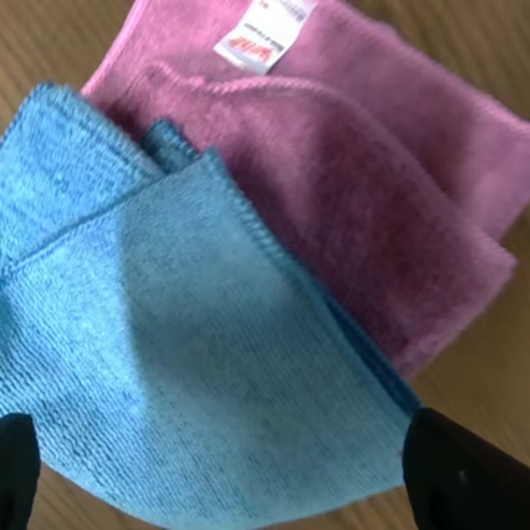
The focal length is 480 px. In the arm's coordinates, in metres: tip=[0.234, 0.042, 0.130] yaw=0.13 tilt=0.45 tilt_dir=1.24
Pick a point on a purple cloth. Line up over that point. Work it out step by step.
Purple cloth: at (390, 170)
Spot straight below the gripper: (167, 356)
Gap right in the picture ≈ 0.082 m
Gap up in the picture ≈ 0.066 m
Picture right, in the arm's axes = (cos(yaw), sin(yaw)) = (cos(0.13), sin(0.13)) = (0.992, 0.130)
Picture up, in the arm's axes = (-sin(yaw), cos(yaw)) = (-0.130, 0.992)
Move = gap right × picture right + gap up × picture up = 0.082 × (0.992, 0.130) + 0.066 × (-0.130, 0.992) = (0.073, 0.076) m
Target = tip + move = (0.234, 0.042) + (0.073, 0.076) = (0.307, 0.118) m
Length of the move = √(0.073² + 0.076²) = 0.105 m
Lined up before the move (within 0.02 m)? 0.105 ≥ 0.02, so no
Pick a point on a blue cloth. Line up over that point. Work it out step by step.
Blue cloth: at (118, 315)
Spot straight below the gripper: (167, 356)
Gap right in the picture ≈ -0.016 m
Gap up in the picture ≈ 0.014 m
Picture right, in the arm's axes = (cos(yaw), sin(yaw)) = (cos(0.13), sin(0.13)) = (0.992, 0.130)
Picture up, in the arm's axes = (-sin(yaw), cos(yaw)) = (-0.130, 0.992)
Move = gap right × picture right + gap up × picture up = -0.016 × (0.992, 0.130) + 0.014 × (-0.130, 0.992) = (-0.018, 0.012) m
Target = tip + move = (0.234, 0.042) + (-0.018, 0.012) = (0.216, 0.054) m
Length of the move = √((-0.018)² + 0.012²) = 0.022 m
Lined up before the move (within 0.02 m)? 0.022 ≥ 0.02, so no
